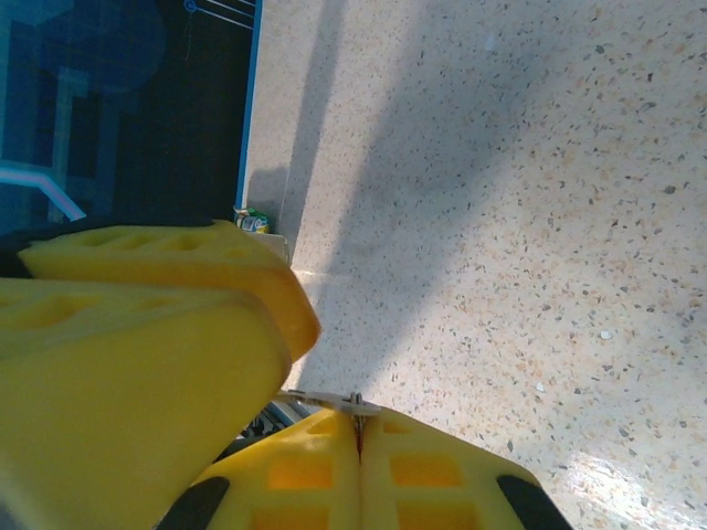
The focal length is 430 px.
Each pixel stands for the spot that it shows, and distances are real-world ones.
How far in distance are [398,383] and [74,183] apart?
21.69 inches

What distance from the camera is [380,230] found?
12.99 inches

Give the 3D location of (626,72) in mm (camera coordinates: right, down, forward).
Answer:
(116, -84, 182)

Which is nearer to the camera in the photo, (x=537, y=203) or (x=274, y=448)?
(x=274, y=448)

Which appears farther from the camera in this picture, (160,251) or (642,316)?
(642,316)

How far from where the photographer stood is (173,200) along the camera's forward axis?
0.666 m

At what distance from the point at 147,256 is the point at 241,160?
0.660 metres

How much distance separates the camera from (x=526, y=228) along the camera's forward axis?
219 mm

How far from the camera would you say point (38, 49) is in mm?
560

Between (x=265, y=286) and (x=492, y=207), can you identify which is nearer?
(x=265, y=286)

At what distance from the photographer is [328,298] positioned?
1.284ft

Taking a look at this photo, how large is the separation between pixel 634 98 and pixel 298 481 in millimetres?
197

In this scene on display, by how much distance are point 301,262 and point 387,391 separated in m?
0.188

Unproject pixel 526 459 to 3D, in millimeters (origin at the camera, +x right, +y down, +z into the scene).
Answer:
(84, 93, 209)

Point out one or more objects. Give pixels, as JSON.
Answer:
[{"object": "key", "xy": [333, 399]}]

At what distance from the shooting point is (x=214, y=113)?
68.4cm

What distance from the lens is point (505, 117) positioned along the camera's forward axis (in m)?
0.236

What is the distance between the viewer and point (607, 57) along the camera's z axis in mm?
190
